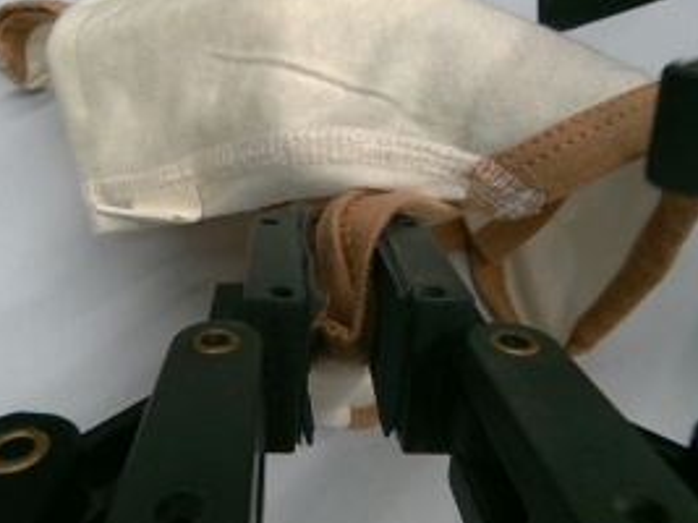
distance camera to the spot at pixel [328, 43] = 3.9 inches
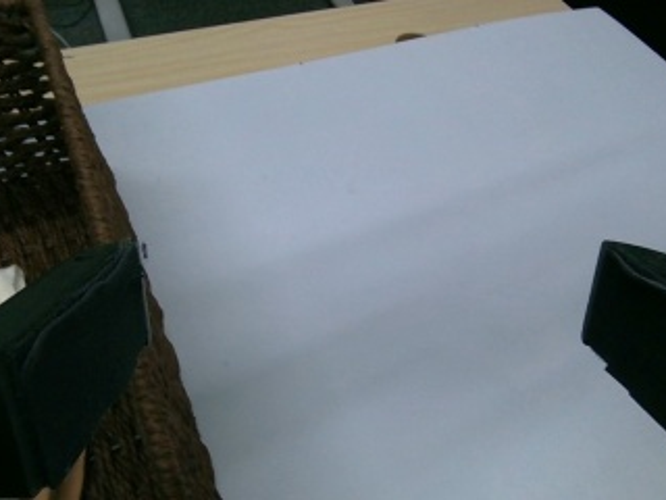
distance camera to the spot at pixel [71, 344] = 2.6 inches
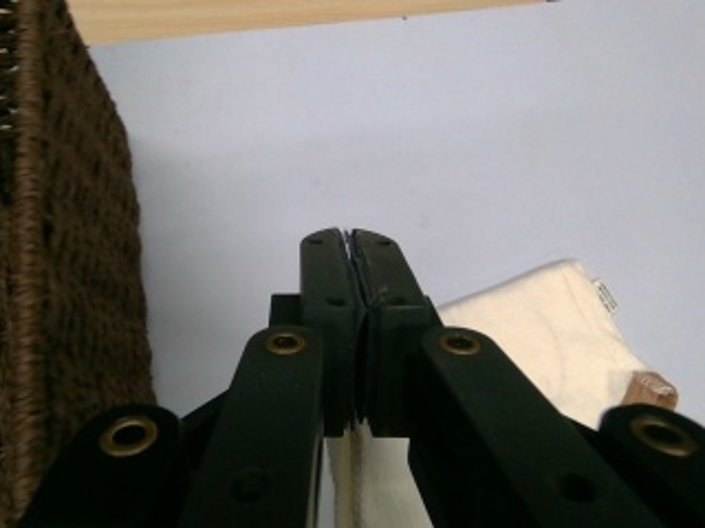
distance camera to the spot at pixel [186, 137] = 10.4 inches
